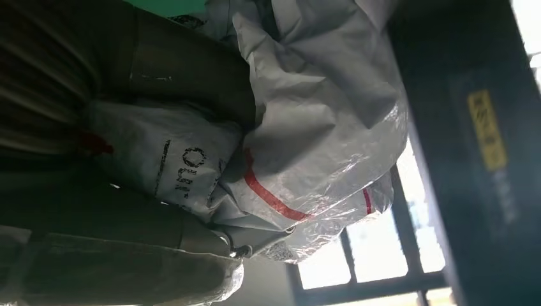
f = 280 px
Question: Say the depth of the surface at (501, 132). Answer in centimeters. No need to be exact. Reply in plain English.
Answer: The camera is separated from the surface at (501, 132) by 31cm.

